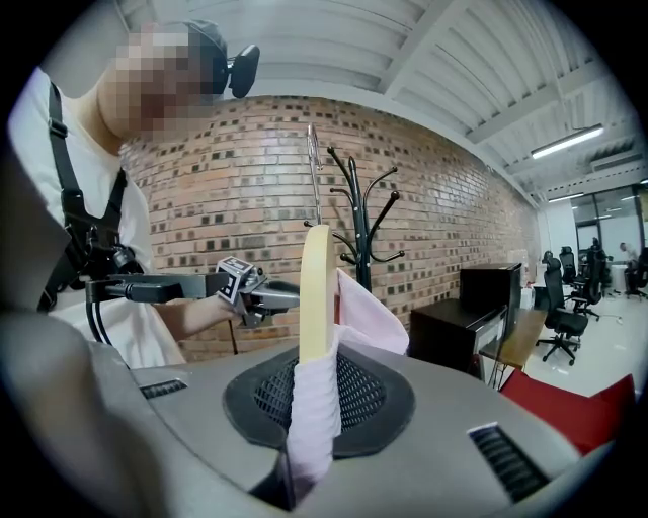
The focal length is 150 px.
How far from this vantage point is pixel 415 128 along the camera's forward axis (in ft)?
3.43

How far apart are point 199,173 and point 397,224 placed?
1228 mm

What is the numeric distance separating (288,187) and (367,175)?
505 millimetres

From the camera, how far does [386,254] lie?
0.86 meters

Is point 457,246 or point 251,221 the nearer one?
point 251,221

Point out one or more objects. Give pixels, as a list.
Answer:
- dark cabinet (485, 306)
- hanger (316, 274)

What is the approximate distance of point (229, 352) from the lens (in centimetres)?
65.4

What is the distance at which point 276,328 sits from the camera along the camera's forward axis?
696 millimetres

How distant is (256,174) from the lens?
73.5cm

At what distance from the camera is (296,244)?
741 millimetres

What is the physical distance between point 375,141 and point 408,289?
42.58 inches

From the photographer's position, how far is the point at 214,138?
2.292ft

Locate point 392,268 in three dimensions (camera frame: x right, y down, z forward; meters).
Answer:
(0.461, 0.063, 0.872)

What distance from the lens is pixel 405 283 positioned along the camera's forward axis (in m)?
0.89

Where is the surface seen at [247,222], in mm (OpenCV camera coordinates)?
(-342, -179, 705)

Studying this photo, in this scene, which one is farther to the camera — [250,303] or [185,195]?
[185,195]

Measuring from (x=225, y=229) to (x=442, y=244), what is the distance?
1468mm

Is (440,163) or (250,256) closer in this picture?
(250,256)
